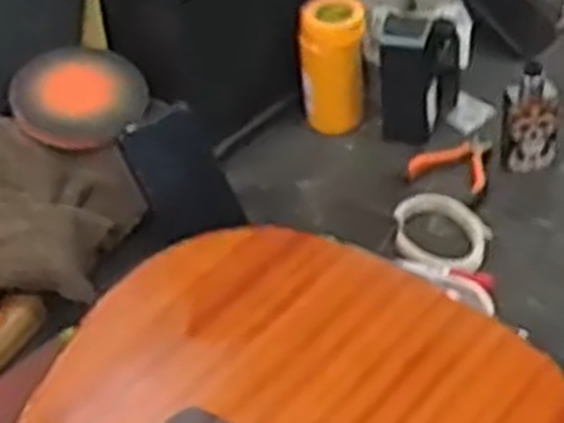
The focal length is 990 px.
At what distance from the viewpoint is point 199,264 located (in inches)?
30.54

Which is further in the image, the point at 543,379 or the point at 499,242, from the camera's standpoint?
the point at 499,242

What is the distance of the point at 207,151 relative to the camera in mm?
961

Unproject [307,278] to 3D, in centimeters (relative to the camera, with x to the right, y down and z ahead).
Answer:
(2.0, 5.0, 75.8)

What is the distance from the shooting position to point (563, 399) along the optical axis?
0.642m

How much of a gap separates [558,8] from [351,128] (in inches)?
13.15

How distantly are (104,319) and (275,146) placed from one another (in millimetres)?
352

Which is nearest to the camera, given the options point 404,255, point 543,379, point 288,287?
point 543,379

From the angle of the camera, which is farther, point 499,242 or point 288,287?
point 499,242

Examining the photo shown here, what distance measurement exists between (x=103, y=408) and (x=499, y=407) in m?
0.265

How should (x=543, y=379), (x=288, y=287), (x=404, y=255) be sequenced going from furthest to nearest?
(x=404, y=255)
(x=288, y=287)
(x=543, y=379)

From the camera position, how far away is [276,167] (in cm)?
101.6

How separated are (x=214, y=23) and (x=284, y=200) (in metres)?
0.187

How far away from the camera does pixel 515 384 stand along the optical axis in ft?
2.171

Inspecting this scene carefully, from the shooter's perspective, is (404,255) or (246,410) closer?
(246,410)

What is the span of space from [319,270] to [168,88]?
10.57 inches

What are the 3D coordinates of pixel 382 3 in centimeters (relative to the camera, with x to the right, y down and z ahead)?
(11.9, -24.7, 116.4)

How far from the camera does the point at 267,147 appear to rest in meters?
1.039

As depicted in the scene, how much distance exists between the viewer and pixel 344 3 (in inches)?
40.28

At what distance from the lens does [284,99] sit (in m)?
1.115

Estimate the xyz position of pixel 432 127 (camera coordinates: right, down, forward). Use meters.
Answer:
(0.164, -0.091, 1.071)

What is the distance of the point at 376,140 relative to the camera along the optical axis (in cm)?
107.0

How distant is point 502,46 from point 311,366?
1.895ft
